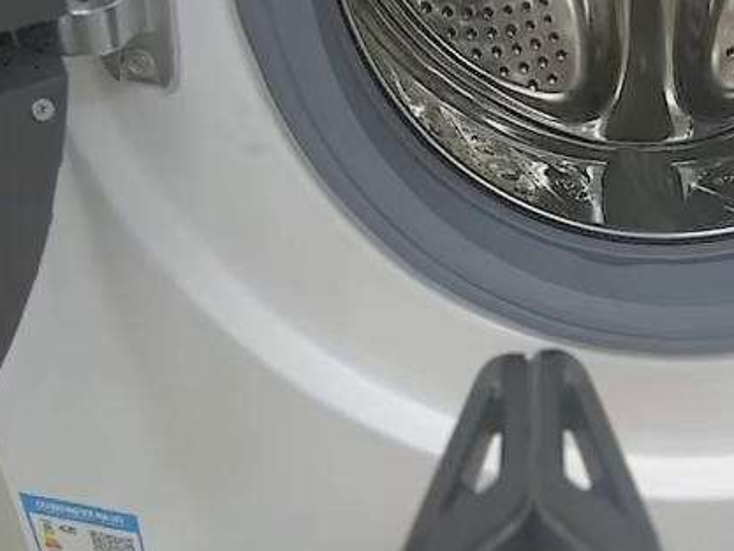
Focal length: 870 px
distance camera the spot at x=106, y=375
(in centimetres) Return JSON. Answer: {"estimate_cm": 45.0}
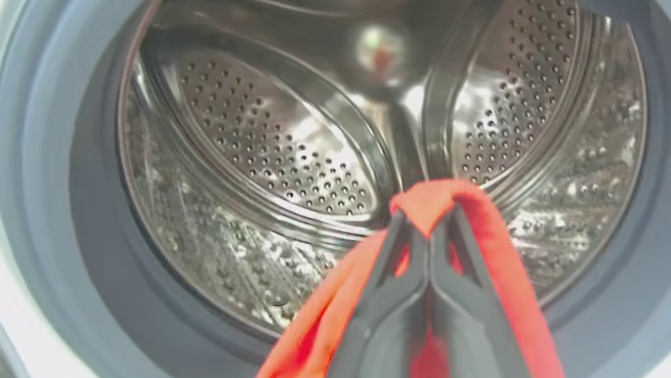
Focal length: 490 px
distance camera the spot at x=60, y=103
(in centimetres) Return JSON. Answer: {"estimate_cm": 20.1}
